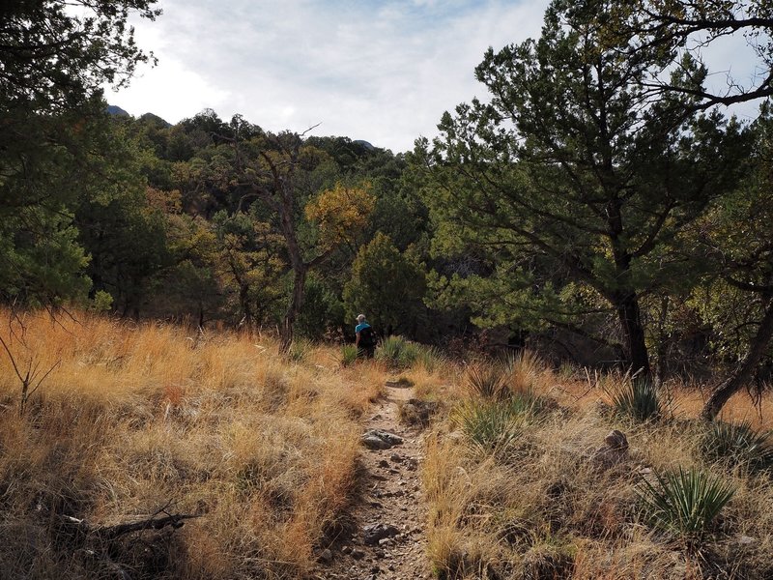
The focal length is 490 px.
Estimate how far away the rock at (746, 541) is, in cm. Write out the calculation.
Opposite edges: (736, 540), (757, 542)
Actual size ≈ 15.1 cm
Size in pixels = √((757 − 736)² + (542 − 540)²) = 21 px
Depth = focal length × actual size / size in pixels = 490 × 15.1 / 21 = 352.3 cm
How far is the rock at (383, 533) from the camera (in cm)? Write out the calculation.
Opposite edges: (363, 539), (399, 530)
Actual size ≈ 29.9 cm
Size in pixels = √((399 − 363)² + (539 − 530)²) = 37 px
Depth = focal length × actual size / size in pixels = 490 × 29.9 / 37 = 396.0 cm
